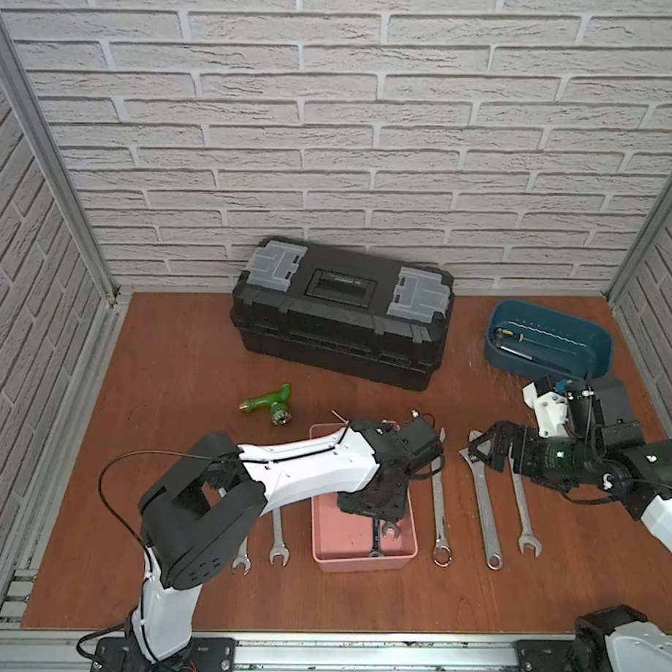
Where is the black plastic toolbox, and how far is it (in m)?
(297, 303), 0.972 m
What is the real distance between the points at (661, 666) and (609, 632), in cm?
8.4
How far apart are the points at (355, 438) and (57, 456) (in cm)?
68.1
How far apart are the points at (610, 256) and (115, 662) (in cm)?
121.4
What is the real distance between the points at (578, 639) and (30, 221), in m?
1.083
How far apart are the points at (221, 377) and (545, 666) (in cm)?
73.7
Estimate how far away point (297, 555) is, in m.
0.856
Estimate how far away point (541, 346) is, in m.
1.136
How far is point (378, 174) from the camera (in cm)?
103.8
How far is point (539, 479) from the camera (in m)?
0.693
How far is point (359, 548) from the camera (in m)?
0.861
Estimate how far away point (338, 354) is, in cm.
98.7
